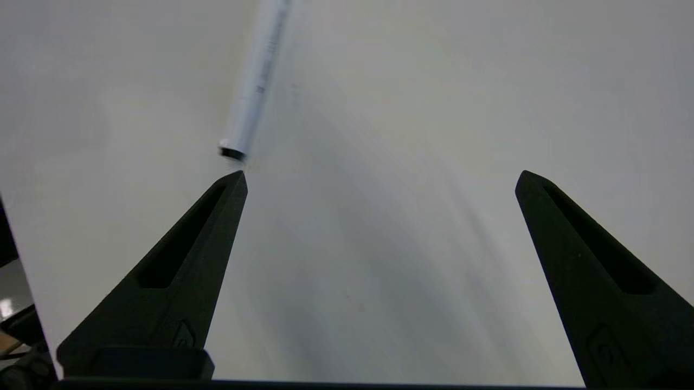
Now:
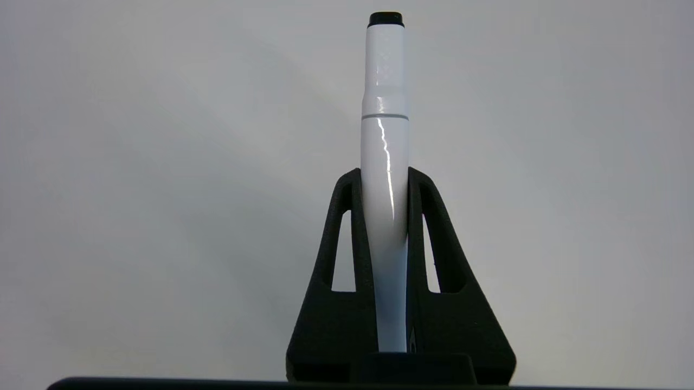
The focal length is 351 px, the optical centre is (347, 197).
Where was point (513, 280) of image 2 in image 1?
[463, 139]
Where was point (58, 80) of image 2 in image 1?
out of view
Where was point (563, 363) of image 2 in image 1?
[478, 218]
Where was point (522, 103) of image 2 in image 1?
out of view
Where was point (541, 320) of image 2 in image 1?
[475, 179]
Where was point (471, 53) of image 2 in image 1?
out of view
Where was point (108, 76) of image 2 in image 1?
out of view
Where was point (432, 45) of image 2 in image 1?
out of view
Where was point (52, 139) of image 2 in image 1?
out of view
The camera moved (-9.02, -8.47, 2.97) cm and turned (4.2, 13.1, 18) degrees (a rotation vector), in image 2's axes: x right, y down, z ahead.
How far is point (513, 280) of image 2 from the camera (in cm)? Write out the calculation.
Same point in image 1: (463, 139)
Lens distortion: small
With the camera's turn undone = (463, 139) rotated by (-4.2, -13.1, -18) degrees = (361, 148)
Parallax in x = 361 - 513 = -152 px
Pixels from centre = 361 - 347 = 14 px
Depth = (focal length · move right - pixels from centre · move ahead) / parallax = (351 · (-9.02) - 14 · 2.97) / (-152) = (-3166.02 - 41.58) / (-152) = -3207.6 / (-152) = 21.1 cm
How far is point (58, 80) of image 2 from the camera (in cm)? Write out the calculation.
Same point in image 1: out of view, so can't triangulate
Estimated depth ≈ 25.0 cm
